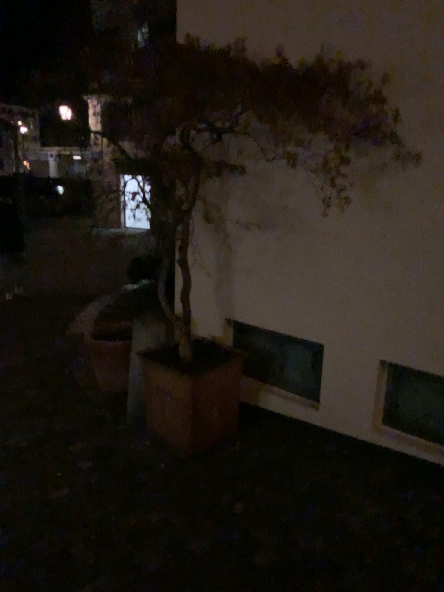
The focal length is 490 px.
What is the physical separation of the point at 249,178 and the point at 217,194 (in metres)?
0.24

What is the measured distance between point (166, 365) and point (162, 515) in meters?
0.81

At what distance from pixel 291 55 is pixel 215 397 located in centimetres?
198

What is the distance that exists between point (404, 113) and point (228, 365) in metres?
1.64

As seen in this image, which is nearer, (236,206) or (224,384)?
(224,384)

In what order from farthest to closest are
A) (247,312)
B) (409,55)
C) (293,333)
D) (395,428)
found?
(247,312) > (293,333) > (395,428) > (409,55)

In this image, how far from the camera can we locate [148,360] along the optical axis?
9.48ft

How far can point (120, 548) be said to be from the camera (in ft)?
6.82

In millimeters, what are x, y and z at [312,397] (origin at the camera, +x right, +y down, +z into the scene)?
(568, 675, 3035)

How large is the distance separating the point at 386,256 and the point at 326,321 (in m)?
0.53

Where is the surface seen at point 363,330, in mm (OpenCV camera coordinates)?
(784, 228, 2688)

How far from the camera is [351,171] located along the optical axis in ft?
8.46

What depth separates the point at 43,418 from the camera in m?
3.40

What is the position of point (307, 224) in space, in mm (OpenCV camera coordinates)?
(503, -379, 2830)

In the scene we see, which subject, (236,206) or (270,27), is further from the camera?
(236,206)

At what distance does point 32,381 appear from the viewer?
4.14 m

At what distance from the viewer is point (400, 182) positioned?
7.97 feet

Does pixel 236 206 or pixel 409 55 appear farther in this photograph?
pixel 236 206

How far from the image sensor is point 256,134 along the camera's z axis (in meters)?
1.93

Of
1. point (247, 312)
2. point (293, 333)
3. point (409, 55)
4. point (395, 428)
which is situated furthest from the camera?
point (247, 312)

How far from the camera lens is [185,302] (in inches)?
129

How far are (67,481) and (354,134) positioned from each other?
238 cm

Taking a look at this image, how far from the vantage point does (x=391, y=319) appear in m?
2.57
